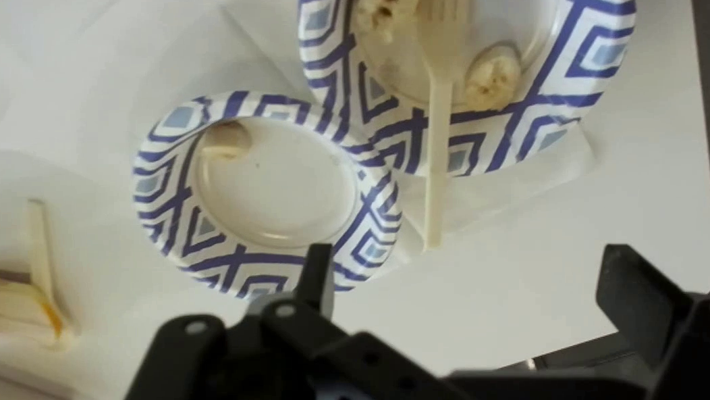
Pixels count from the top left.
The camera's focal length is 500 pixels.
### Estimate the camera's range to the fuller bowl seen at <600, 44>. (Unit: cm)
Roughly 22.5 cm from the viewpoint.

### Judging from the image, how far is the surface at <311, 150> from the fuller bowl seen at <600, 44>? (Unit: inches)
Around 6.3 in.

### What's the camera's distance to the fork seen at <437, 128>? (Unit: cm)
Roughly 25.5 cm from the viewpoint.

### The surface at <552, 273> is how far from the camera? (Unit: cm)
I'd estimate 35.7 cm.

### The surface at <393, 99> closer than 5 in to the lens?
no

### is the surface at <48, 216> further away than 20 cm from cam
yes

